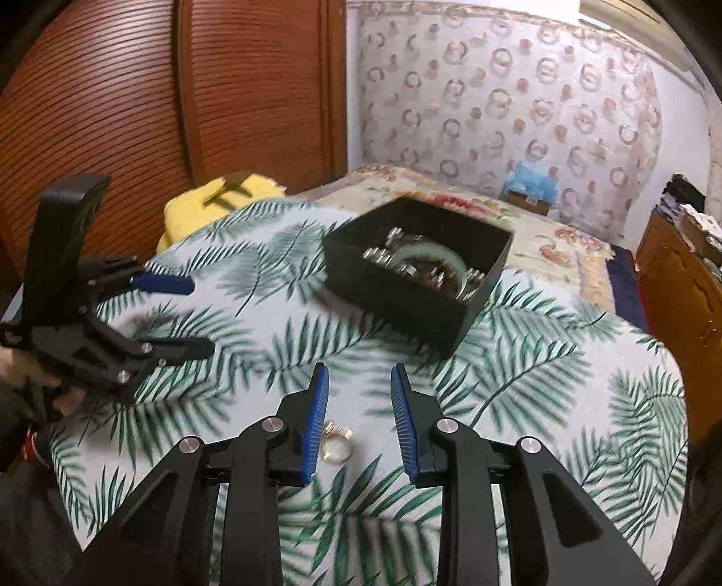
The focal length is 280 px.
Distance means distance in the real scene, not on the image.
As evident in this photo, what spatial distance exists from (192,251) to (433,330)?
0.328 metres

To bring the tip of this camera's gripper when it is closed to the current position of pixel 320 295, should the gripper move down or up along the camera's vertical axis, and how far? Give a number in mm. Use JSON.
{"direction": "up", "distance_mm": 45}

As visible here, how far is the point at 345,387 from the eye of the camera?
18.2 centimetres

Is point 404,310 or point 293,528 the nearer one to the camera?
point 293,528

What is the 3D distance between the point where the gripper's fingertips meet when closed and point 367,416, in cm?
5.1

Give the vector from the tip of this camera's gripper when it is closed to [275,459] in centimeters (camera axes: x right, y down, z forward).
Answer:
(-2.5, 0.7, -6.2)

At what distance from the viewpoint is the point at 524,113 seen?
127.7 centimetres

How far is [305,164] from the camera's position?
115.4 cm

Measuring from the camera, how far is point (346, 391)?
0.592ft

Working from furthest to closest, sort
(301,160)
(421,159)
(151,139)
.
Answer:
(421,159) → (301,160) → (151,139)

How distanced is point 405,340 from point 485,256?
12.6 centimetres

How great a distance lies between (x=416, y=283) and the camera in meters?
0.177

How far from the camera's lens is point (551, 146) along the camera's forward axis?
1310 mm

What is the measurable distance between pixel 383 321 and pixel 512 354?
4.32 inches

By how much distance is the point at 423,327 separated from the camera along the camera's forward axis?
19.8 cm

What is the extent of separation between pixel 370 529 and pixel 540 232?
121.7cm

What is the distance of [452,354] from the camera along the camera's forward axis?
0.197m

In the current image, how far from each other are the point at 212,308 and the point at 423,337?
195 mm

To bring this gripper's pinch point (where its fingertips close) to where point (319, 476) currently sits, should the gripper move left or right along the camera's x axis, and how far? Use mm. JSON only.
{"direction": "left", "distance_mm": 24}

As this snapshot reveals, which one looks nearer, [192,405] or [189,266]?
[192,405]

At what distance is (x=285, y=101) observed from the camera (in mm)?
887

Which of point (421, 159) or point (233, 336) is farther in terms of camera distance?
point (421, 159)

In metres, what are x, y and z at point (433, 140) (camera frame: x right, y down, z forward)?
(0.549, -1.213, 1.753)

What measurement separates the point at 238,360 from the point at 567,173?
2109 mm

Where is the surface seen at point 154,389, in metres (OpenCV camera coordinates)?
(-0.168, 0.069, 0.173)

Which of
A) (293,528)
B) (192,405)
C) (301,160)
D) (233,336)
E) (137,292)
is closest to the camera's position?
(293,528)

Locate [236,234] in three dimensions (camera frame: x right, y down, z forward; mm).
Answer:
(-172, -98, 354)
